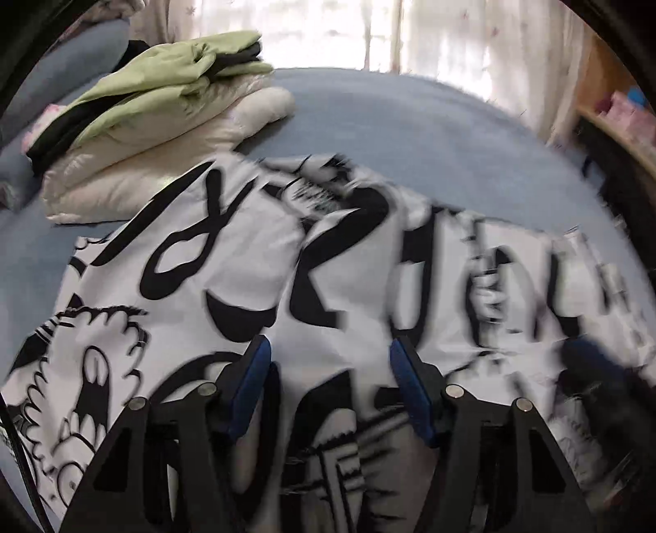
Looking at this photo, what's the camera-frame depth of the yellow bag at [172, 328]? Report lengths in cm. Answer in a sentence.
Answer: I can't answer that: there isn't a yellow bag in the photo.
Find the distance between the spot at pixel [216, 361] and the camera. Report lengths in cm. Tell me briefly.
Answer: Somewhere near 9.1cm.
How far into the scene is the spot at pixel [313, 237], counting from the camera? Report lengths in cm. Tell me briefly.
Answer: Roughly 12.1cm from the viewpoint.
